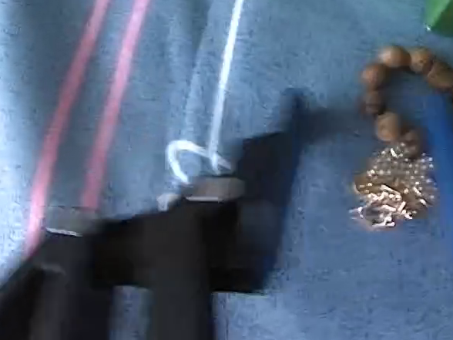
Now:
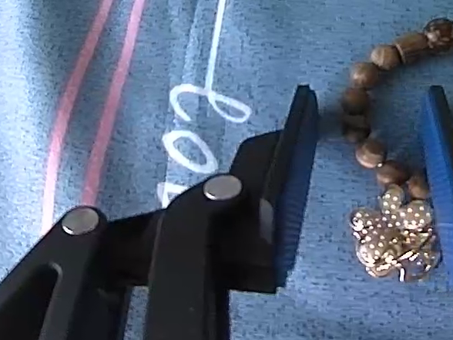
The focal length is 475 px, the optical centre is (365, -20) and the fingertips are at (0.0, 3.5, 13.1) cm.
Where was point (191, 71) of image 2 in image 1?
[192, 126]
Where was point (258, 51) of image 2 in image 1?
[269, 115]
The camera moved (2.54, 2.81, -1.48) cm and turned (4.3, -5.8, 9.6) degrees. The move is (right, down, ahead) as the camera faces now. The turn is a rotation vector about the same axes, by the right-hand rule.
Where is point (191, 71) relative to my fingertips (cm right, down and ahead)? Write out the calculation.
In image 1: (192, 126)
Lens distortion: large, but it mostly cancels out here
With the camera's turn undone = (192, 126) rotated by (-4.3, 5.8, -9.6) degrees = (270, 184)
Shift in y = 184 - 71 = 113 px
Pixels from centre = 184 - (-20) = 204 px
Depth = (focal length * move down - pixels from centre * move ahead) / shift = (475 * 2.81 - 204 * (-1.48)) / 113 = (1334.75 - (-301.92)) / 113 = 1636.67 / 113 = 14.5 cm
Right of the camera ~ -5.6 cm
Down from the camera ~ 2.9 cm
Offset = (right, down, depth) - fingertips = (-5.6, 2.9, 14.5) - (0.0, 3.5, 13.1) = (-5.6, -0.6, 1.4) cm
Between the fingers? no
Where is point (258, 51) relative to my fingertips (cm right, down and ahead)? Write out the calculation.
In image 1: (269, 115)
Lens distortion: small
With the camera's turn undone = (269, 115) rotated by (-4.3, 5.8, -9.6) degrees = (343, 163)
Shift in y = 163 - 51 = 112 px
Pixels from centre = 163 - (-20) = 183 px
Depth = (focal length * move down - pixels from centre * move ahead) / shift = (475 * 2.81 - 183 * (-1.48)) / 112 = (1334.75 - (-270.84)) / 112 = 1605.59 / 112 = 14.3 cm
Right of the camera = (x - centre x) * depth / focal length = (258 - 365) * 14.3 / 475 = -3.2 cm
Down from the camera = (y - centre y) * depth / focal length = (51 - (-20)) * 14.3 / 475 = 2.1 cm
Offset = (right, down, depth) - fingertips = (-3.2, 2.1, 14.3) - (0.0, 3.5, 13.1) = (-3.2, -1.4, 1.2) cm
Between the fingers? no
